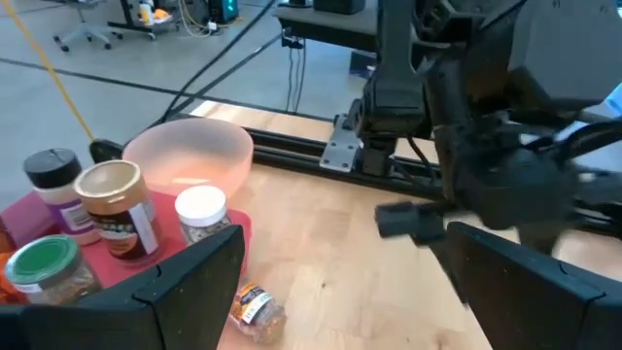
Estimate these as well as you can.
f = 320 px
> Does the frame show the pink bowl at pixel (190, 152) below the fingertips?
No.
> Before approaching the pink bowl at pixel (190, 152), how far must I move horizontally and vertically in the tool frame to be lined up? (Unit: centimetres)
Left by 20.5 cm; down by 7.5 cm.
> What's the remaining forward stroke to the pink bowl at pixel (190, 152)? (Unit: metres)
0.383 m.
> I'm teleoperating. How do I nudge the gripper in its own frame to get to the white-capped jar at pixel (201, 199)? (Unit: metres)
Left by 0.116 m; down by 0.065 m; forward by 0.174 m.
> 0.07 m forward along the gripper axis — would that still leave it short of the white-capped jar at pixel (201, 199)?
Yes.
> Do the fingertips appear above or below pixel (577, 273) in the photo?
Above.
